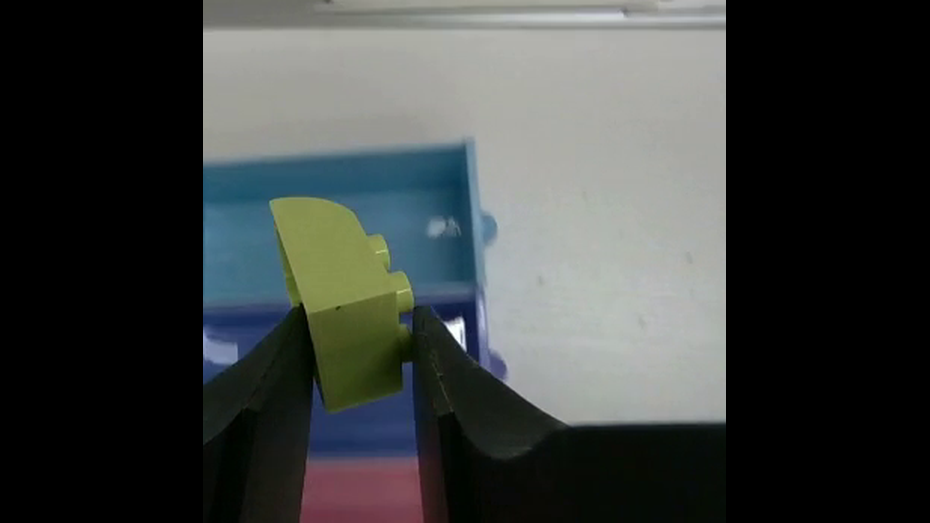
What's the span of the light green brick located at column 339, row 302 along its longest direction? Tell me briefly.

Roughly 5.4 cm at its longest.

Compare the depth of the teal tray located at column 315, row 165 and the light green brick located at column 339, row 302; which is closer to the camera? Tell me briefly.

That would be the light green brick.

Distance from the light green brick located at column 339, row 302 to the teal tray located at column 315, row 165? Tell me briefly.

approx 19.9 cm

